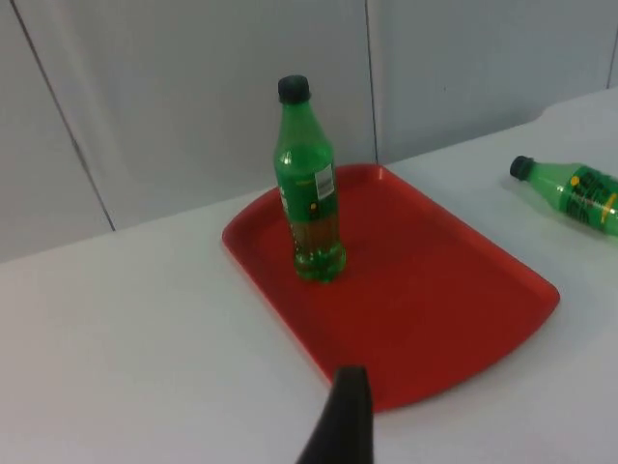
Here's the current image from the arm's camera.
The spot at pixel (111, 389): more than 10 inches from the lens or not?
Yes
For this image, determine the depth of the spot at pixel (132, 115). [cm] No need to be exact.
71 centimeters
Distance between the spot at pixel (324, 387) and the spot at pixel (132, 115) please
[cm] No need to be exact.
40 centimeters
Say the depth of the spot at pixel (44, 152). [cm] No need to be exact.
70 centimeters
